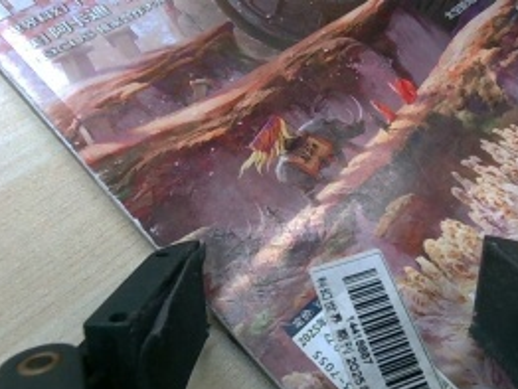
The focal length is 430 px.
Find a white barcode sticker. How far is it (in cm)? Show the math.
Position in the image: (388, 368)
Edges: (339, 352), (409, 321)
Size in pixels = √((409 − 339)² + (352 − 321)²) = 77 px
Real size ≈ 2.0 cm
Distance = focal length × real size ÷ size in pixels = 430 × 2.0 ÷ 77 = 11.2 cm
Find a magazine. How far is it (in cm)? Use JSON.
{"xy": [333, 135], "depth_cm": 13.3}
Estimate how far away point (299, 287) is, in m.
0.11
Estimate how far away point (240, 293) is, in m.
0.11
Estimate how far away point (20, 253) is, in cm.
11.4
